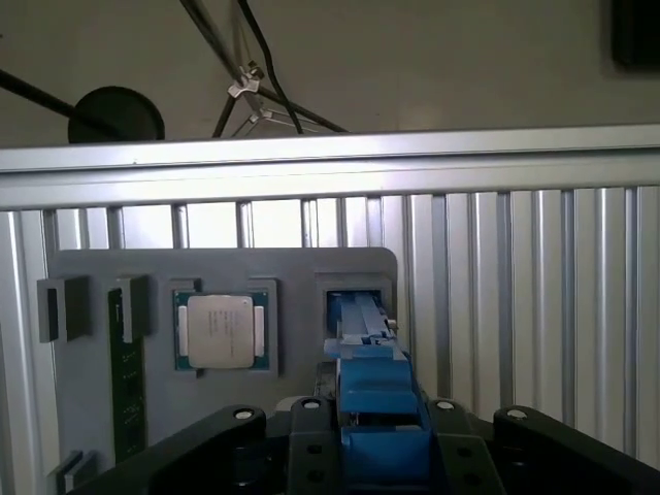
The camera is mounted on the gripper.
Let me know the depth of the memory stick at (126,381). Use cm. 22.6
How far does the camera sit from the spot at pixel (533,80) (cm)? 105.1
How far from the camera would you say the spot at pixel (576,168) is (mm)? 252
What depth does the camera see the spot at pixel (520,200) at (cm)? 25.1
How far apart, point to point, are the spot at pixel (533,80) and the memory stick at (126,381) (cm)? 116.9
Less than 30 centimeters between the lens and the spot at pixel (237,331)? yes
